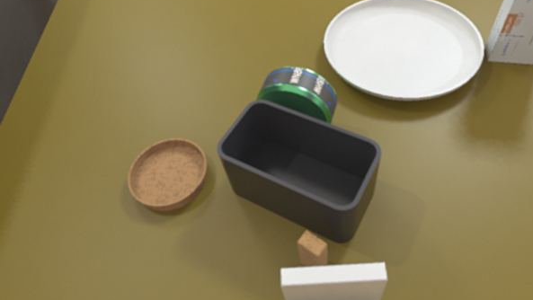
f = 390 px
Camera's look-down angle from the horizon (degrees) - 54 degrees
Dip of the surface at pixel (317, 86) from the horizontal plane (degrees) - 36 degrees
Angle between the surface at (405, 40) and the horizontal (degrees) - 0 degrees
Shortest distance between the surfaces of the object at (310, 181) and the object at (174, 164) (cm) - 3 cm
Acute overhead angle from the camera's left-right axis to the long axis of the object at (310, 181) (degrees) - 31 degrees
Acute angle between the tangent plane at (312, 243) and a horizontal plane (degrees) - 0 degrees
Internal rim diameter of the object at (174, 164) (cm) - 8 cm
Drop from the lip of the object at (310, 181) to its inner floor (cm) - 7 cm
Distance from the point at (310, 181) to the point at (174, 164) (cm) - 16 cm
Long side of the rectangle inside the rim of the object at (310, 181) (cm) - 13 cm
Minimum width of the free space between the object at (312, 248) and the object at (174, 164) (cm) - 13 cm
